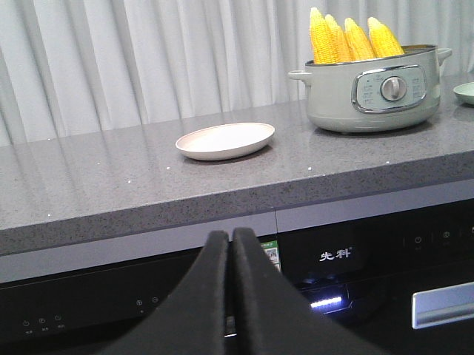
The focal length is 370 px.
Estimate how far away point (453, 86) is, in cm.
99.5
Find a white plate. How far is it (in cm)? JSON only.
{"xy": [234, 140], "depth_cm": 77.0}
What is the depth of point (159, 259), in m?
0.569
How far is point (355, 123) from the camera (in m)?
0.659
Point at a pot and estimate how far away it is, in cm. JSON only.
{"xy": [390, 92], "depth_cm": 61.6}
